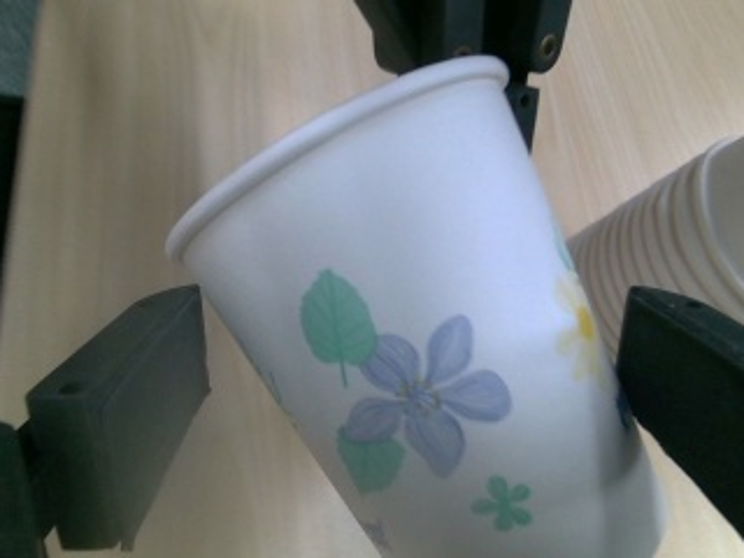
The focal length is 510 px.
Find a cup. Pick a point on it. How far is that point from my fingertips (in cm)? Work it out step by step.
Where the fingertips would meet: pixel (406, 308), depth ≈ 11.2 cm
Cup: pixel (373, 249), depth ≈ 7.0 cm
Ahead = object depth - fingertip depth = 7.0 - 11.2 = -4.2 cm
Right of the fingertips ≈ -0.8 cm
Down from the fingertips ≈ -1.0 cm
Straight-line distance = √(ahead² + right² + down²) = √((-4.2)² + (-0.8)² + (-1.0)²) = 4.4 cm
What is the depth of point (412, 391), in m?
0.074
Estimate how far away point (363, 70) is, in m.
0.262
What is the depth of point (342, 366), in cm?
7.6
